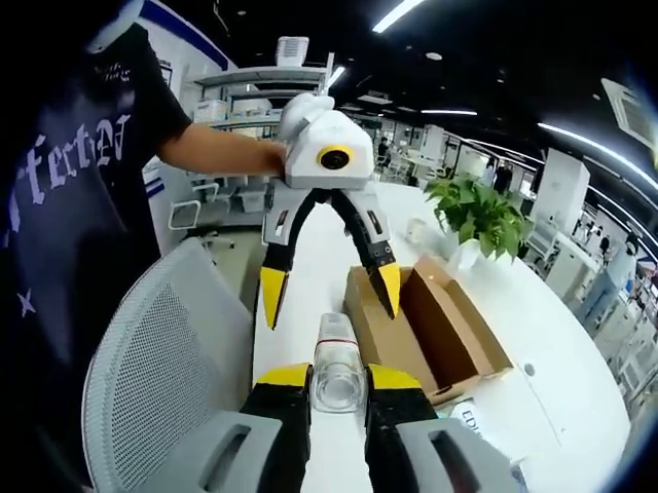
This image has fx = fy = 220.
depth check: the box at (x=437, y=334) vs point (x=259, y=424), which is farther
box at (x=437, y=334)
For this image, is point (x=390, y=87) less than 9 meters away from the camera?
Yes.
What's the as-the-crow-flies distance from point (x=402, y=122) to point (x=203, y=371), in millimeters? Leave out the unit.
6938
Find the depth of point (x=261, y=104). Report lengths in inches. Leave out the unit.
118.5
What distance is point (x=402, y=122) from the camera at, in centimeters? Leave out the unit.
523.9
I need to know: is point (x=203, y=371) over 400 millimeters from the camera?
No.
